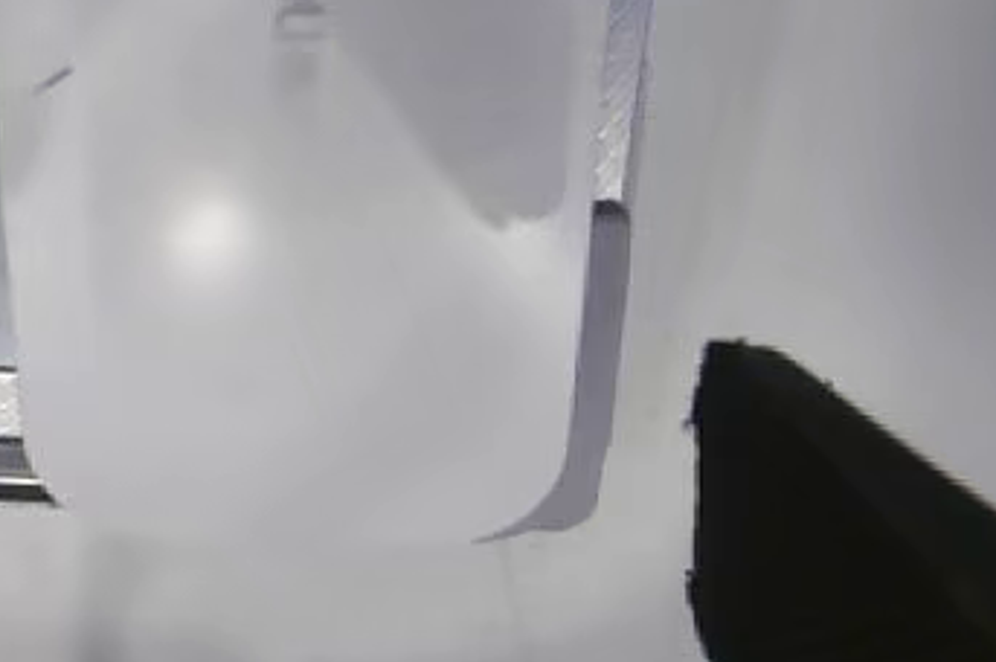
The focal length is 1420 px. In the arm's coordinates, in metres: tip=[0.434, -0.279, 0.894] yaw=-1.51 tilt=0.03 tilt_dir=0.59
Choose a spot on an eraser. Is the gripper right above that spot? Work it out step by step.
Eraser: pixel (286, 164)
Where the gripper would land: (276, 200)
Offset right in the image: about 0.001 m
Offset up in the image: about 0.004 m
Image right, in the arm's axes = (cos(yaw), sin(yaw)) = (cos(-1.51), sin(-1.51)) = (0.061, -0.998)
Image up, in the arm's axes = (-sin(yaw), cos(yaw)) = (0.998, 0.061)
Move = offset right * image right + offset up * image up = 0.001 * (0.061, -0.998) + 0.004 * (0.998, 0.061) = (0.004, -0.001) m
Target = tip + move = (0.434, -0.279) + (0.004, -0.001) = (0.438, -0.280) m
Length of the move = sqrt(0.004^2 + (-0.001)^2) = 0.004 m
Lined up (within 0.02 m)? 0.004 < 0.02, so yes
